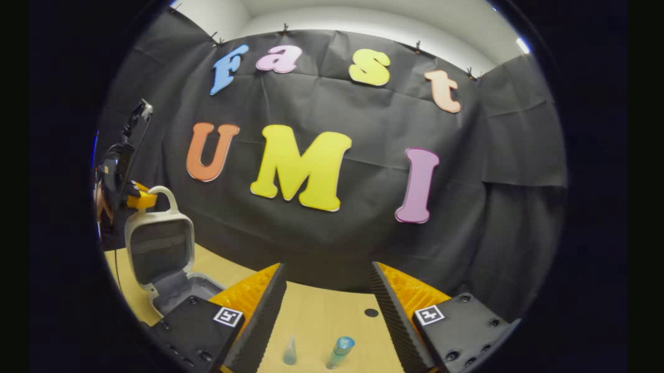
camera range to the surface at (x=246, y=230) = 72 centimeters
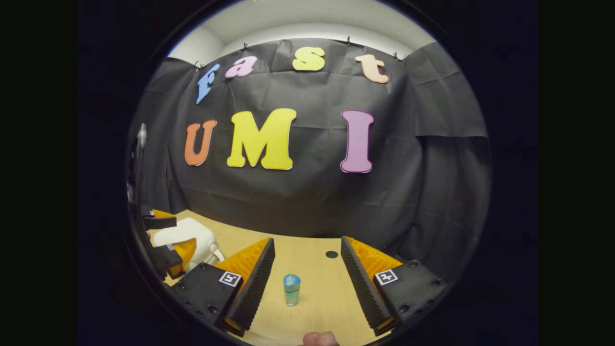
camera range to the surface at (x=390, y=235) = 72 centimeters
